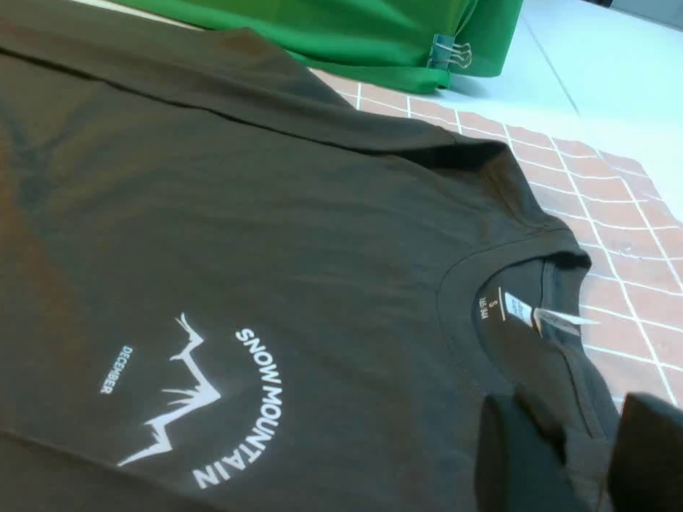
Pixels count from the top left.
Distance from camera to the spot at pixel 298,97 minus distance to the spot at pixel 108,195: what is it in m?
About 0.164 metres

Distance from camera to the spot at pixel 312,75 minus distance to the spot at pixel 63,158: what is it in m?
About 0.191 metres

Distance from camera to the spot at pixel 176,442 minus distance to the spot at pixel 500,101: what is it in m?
About -0.494 metres

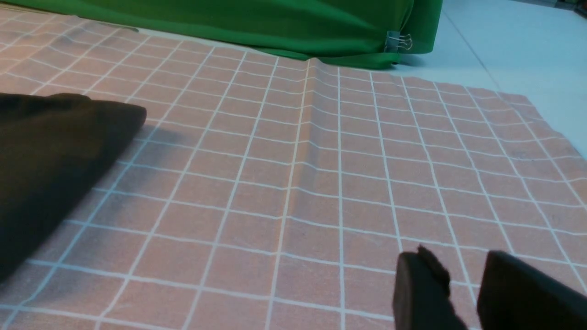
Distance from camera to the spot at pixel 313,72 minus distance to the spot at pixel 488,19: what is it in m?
About -0.451 metres

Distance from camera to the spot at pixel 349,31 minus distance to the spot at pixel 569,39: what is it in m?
About -0.366 metres

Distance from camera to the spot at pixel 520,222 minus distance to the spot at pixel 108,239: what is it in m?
About 0.091 metres

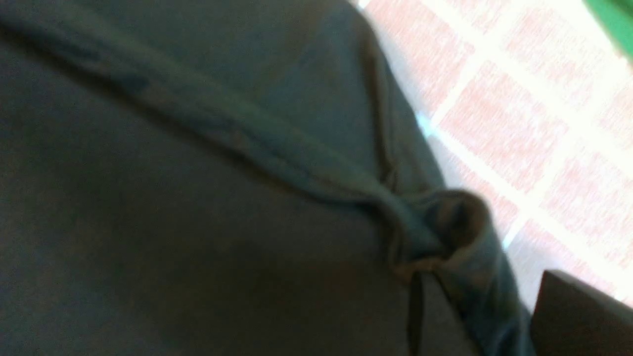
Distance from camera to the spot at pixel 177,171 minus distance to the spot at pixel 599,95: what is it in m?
About -0.028 metres

